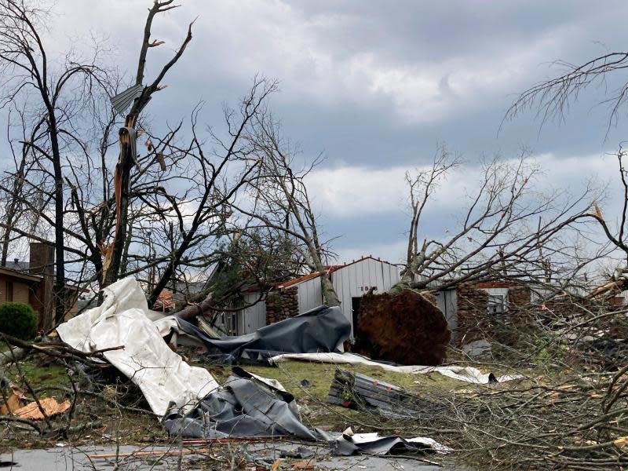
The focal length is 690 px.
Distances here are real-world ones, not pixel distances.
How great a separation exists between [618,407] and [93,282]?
428 inches

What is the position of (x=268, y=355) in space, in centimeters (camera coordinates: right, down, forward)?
(-73, 196, 1123)

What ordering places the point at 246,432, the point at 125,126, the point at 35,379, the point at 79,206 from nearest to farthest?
1. the point at 246,432
2. the point at 35,379
3. the point at 125,126
4. the point at 79,206

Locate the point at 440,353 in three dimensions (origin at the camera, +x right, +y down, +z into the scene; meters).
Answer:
(2.39, 2.23, 12.93)

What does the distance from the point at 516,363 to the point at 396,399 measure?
169 cm

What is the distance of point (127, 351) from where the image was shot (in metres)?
8.36

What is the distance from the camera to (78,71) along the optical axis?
16.5 metres

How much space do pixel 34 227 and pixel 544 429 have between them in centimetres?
1290

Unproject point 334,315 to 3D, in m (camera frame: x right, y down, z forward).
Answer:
(0.37, 1.47, 12.61)

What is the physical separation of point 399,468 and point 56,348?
3958 millimetres

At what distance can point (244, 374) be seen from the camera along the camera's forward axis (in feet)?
25.7

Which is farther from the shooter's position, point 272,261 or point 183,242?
point 272,261

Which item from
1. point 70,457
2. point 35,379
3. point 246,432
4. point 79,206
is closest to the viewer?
point 70,457

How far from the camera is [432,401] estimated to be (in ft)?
22.3

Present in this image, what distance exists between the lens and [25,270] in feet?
51.3

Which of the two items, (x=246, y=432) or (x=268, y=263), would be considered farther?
(x=268, y=263)

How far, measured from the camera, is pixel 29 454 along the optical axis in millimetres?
5581

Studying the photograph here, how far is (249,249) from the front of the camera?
14.1 metres

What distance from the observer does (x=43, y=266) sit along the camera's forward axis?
46.4ft

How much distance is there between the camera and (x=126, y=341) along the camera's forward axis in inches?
336

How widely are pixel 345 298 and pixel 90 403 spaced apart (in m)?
9.90

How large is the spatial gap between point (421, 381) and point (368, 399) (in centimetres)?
281
